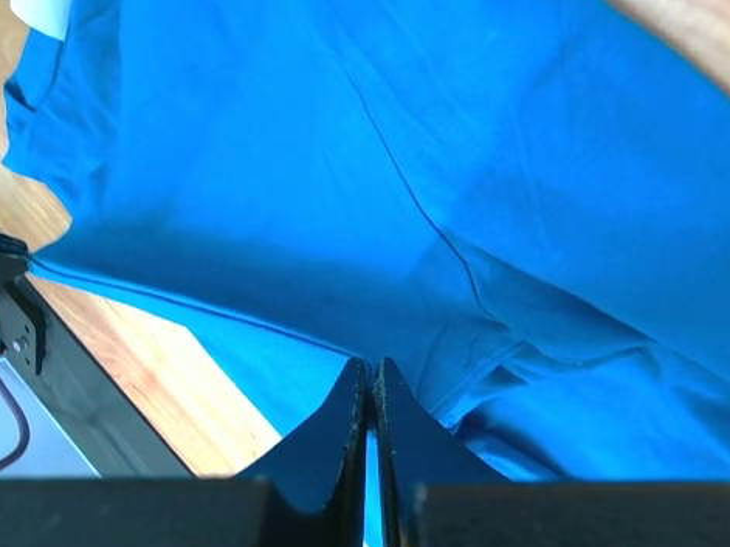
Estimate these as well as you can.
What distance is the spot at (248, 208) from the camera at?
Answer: About 8.8 inches
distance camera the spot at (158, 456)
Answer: About 15.1 inches
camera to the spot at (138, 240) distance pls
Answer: About 9.6 inches
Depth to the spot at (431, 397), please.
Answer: About 7.5 inches
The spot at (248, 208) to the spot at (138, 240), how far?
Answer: About 2.1 inches
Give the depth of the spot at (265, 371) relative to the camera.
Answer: About 10.4 inches
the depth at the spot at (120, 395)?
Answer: About 15.3 inches
